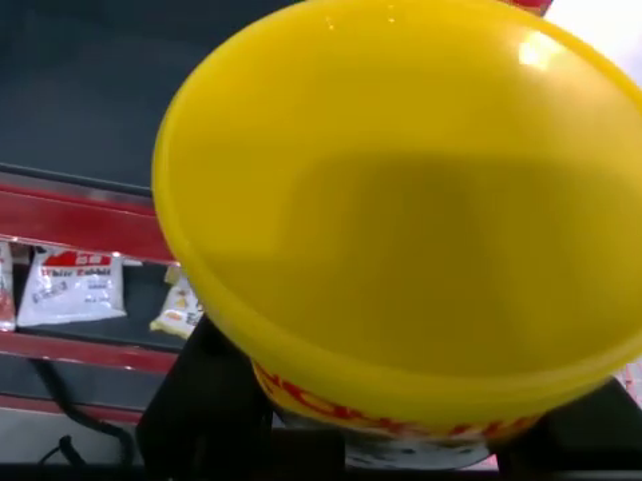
(1) Find the depth of the surface at (x=111, y=409). Give it in cm. Answer in JSON.
Solution: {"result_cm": 93.9}
(2) Please tell me the depth of the surface at (x=126, y=293) as seen from the camera. Give it in cm. Answer in JSON.
Solution: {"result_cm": 64.9}
(3) Does the camera see the surface at (x=142, y=96) at a greater distance than the surface at (x=20, y=385)? Answer in JSON.
Solution: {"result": false}
(4) 100 cm: is the surface at (x=4, y=338) farther than that from the camera? Answer in JSON.
Solution: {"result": false}
(5) What's the distance to the surface at (x=23, y=99) from the camera position in cm? Answer in JSON.
Solution: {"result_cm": 28.2}
(6) What's the spatial distance between the surface at (x=23, y=99) and the surface at (x=111, y=409) in cm? Answer in JSON.
Solution: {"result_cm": 83.4}
(7) What's the camera depth reading for the surface at (x=31, y=206) in cm? Answer in JSON.
Solution: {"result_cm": 26.6}
